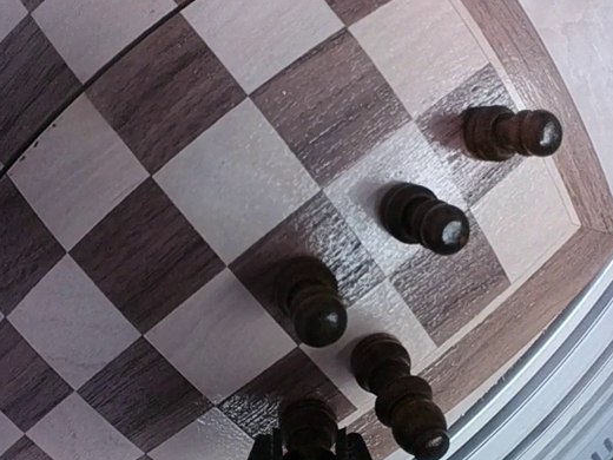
1. The spot at (569, 33) or the spot at (68, 4), farther from camera?
The spot at (569, 33)
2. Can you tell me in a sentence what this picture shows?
A close view from above of a few dark wooden chess pieces standing near the corner of a brown and cream chessboard.
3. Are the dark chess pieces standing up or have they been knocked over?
They are standing upright on the board.
4. Does the spot at (448, 323) or the spot at (188, 31) sit farther from the camera?
The spot at (448, 323)
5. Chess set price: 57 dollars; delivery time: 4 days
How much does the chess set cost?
57 dollars
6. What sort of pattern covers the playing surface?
Brown and cream checks
7. Checking: how far is the board at (206, 185) from my camera right now? (Unit: cm) Roughly is fine.
10cm
8. Which has more distance from the camera: the spot at (323, 8) or the spot at (555, 307)?
The spot at (555, 307)
